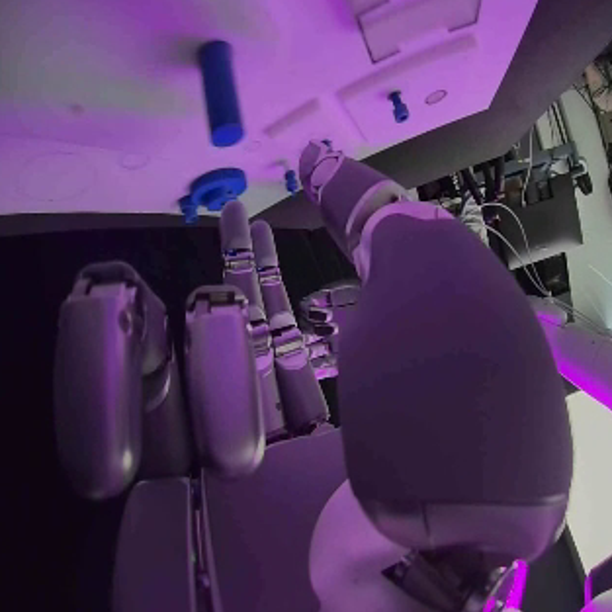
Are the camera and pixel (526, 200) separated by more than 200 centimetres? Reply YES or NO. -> NO
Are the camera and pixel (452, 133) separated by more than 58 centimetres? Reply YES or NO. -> NO
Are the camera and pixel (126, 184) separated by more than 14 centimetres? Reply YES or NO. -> YES
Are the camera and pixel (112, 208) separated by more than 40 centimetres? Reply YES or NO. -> NO
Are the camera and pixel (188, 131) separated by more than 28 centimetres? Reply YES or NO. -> NO
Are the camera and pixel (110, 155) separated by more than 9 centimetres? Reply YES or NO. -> YES
